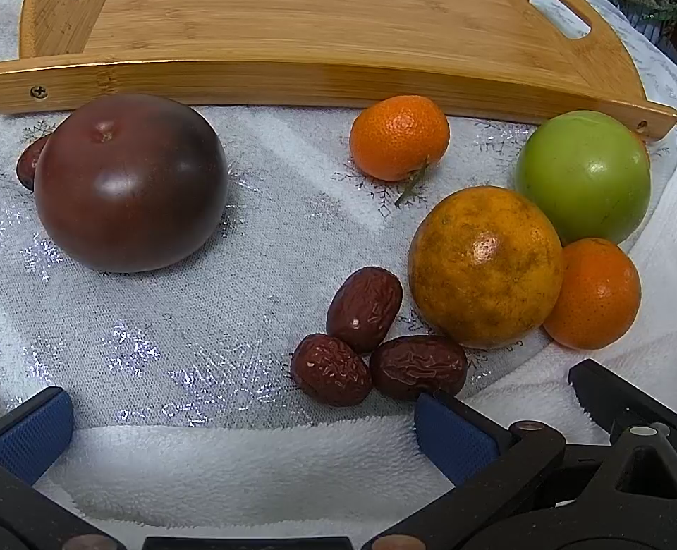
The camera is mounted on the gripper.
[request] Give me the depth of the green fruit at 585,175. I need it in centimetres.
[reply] 18.3 cm
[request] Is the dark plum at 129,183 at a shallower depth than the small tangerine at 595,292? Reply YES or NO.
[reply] YES
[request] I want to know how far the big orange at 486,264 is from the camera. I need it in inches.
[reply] 6.0 in
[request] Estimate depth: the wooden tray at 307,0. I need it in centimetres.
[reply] 29.6 cm
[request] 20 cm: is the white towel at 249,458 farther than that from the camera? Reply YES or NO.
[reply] NO
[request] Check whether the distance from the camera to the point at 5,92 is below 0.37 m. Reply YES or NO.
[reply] YES
